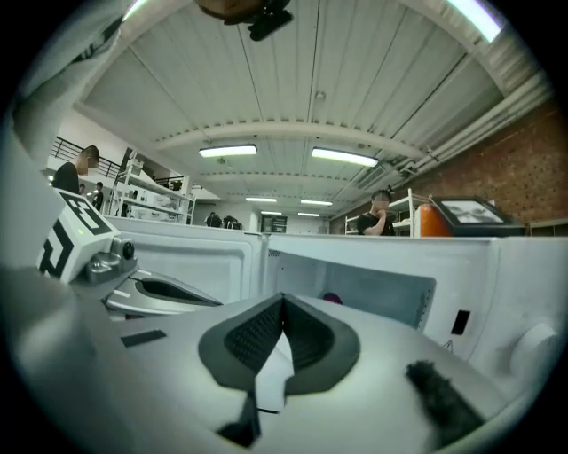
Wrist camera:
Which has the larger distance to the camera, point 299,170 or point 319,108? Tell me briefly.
I'd go with point 299,170.
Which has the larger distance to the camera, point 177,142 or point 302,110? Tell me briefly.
I'd go with point 177,142.
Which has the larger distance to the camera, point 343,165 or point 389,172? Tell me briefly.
I'd go with point 343,165.
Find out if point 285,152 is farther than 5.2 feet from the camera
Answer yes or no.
Yes
